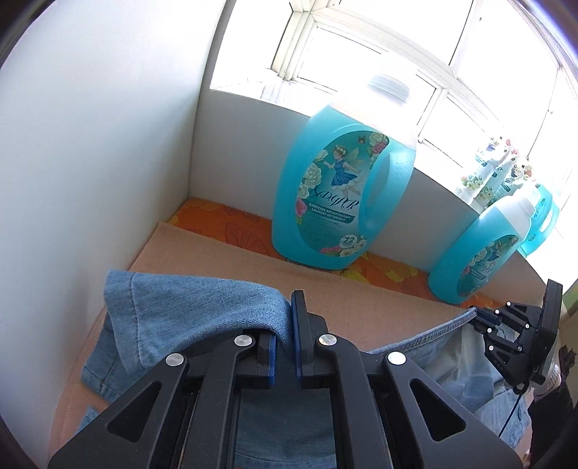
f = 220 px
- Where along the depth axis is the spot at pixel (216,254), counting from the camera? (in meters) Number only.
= 0.276
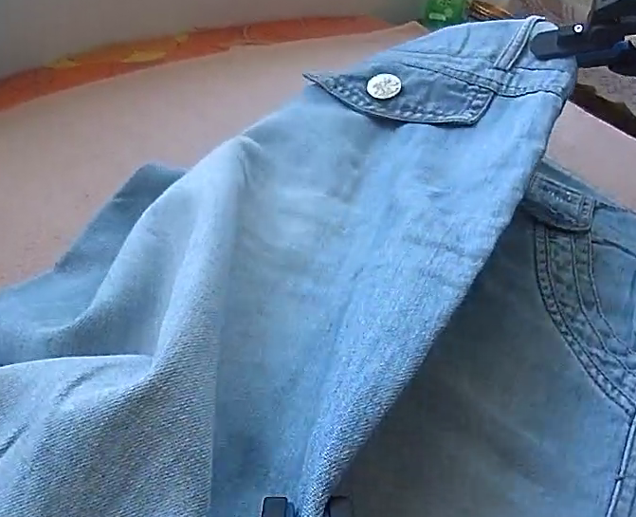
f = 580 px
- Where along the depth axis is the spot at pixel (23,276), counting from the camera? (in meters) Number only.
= 0.232
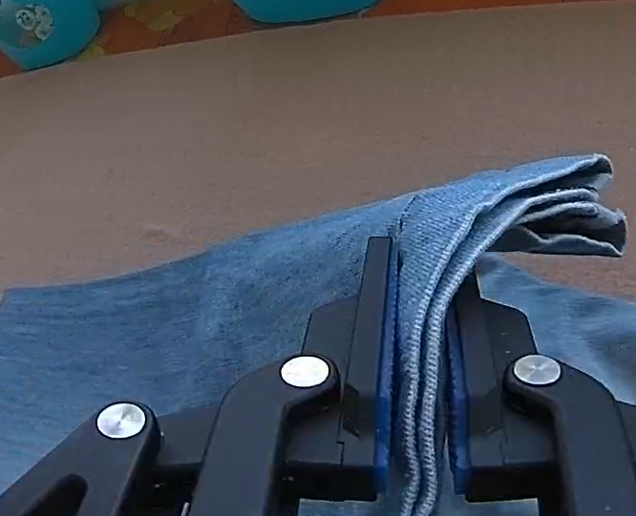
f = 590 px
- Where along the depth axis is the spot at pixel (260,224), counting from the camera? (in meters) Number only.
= 0.358
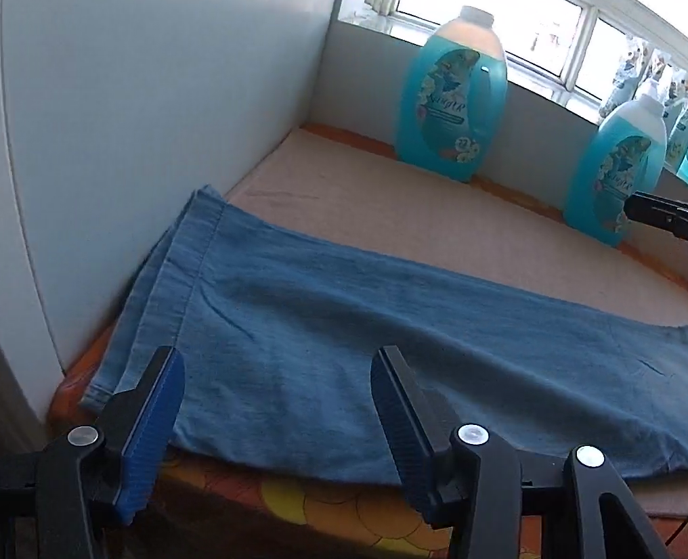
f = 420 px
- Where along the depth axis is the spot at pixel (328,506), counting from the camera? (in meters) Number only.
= 0.206
